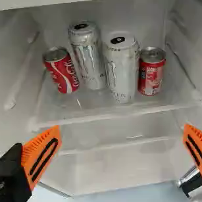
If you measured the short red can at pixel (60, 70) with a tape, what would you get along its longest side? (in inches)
4.3in

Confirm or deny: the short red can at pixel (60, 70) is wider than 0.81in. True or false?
true

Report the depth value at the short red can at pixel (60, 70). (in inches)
13.4in

